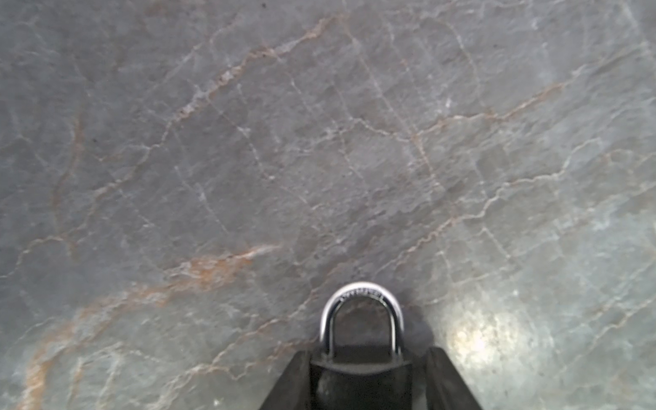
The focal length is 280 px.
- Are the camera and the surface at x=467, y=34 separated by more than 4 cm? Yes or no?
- yes
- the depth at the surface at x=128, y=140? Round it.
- 10 cm
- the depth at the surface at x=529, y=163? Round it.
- 8 cm
